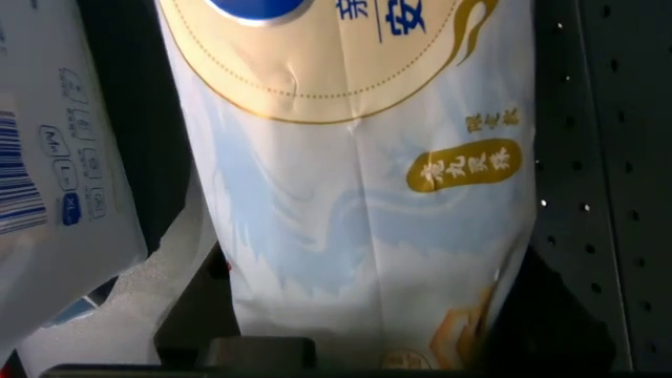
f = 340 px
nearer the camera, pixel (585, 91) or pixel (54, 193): pixel (54, 193)
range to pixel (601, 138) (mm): 167
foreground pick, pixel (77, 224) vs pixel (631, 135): pixel (77, 224)
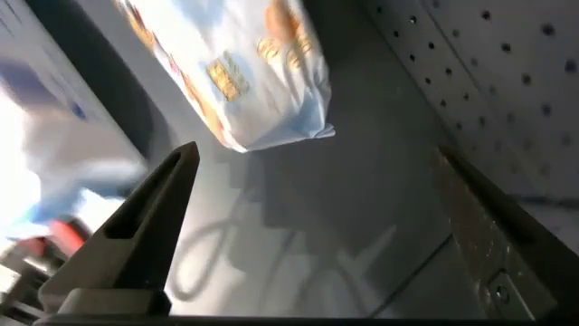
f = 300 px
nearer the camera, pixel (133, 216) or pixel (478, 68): pixel (133, 216)
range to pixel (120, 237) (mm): 85
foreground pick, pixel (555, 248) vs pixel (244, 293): pixel (555, 248)
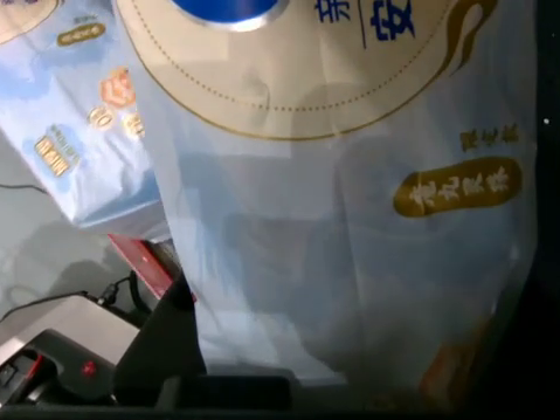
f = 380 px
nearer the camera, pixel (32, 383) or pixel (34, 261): pixel (32, 383)
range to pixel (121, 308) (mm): 1046
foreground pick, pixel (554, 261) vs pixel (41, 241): pixel (554, 261)
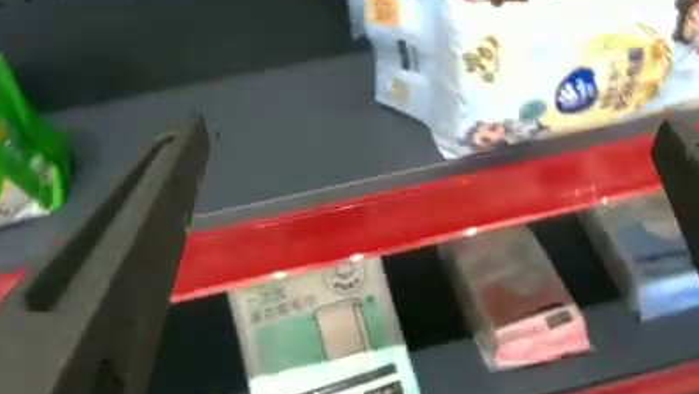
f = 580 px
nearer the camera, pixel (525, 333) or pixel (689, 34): pixel (689, 34)
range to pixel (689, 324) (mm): 669
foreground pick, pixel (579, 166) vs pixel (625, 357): pixel (579, 166)
